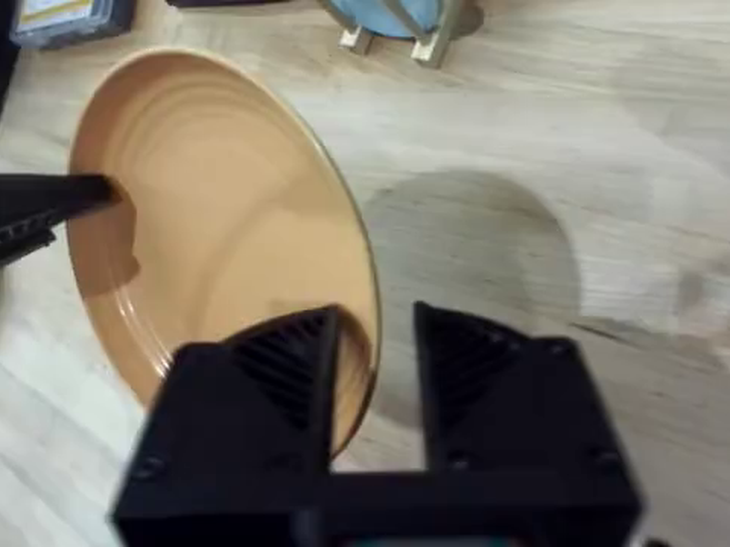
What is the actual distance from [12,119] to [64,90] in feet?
0.388

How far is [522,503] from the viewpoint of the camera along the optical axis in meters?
0.112

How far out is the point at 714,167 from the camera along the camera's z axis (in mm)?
296

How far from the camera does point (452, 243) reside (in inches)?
14.56

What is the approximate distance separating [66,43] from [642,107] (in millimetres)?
661

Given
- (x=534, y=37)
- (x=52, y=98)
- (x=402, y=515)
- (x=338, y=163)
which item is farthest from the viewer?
(x=52, y=98)

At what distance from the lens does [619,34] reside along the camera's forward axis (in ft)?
1.090

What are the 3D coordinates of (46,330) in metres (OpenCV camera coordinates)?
(-0.348, 0.062, 0.610)

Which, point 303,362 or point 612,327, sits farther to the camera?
point 612,327

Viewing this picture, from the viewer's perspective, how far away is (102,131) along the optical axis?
239 millimetres

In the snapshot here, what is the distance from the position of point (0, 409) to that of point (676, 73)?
725 millimetres

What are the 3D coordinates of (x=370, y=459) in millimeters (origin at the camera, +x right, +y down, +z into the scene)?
(4, 126, 377)

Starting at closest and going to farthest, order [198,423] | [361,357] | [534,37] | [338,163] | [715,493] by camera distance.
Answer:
[198,423] → [361,357] → [715,493] → [534,37] → [338,163]

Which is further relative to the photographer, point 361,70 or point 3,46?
point 3,46

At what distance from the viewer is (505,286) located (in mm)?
347

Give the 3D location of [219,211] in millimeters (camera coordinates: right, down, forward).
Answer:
(-59, -25, 226)

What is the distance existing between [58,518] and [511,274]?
1.646 ft

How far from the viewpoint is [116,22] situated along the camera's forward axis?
60.1 centimetres

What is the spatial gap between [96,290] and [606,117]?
30.0 cm

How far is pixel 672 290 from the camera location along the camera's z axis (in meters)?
0.298

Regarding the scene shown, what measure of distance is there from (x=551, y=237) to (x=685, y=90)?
10.9 cm

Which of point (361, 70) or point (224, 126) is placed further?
point (361, 70)

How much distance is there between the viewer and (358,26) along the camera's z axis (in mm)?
415
